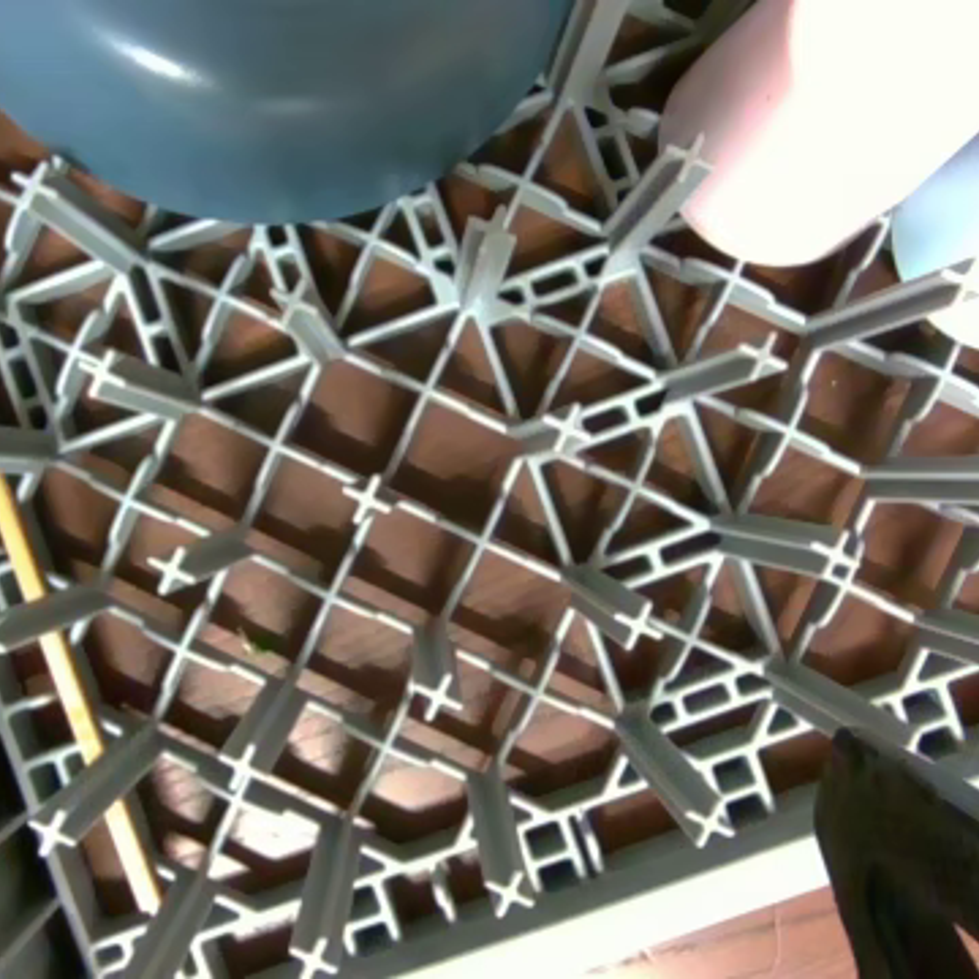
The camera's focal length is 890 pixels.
The pink cup at x=844, y=123, left or right of the fingertips, and how much?
Answer: 0.108m right
Tell me the along-axis distance from the gripper's tips to the pink cup at x=844, y=123.
Answer: 0.156m
What vertical jog, in the gripper's frame, puts the fingertips in line with the pink cup at x=844, y=123?
Answer: 0.063m up
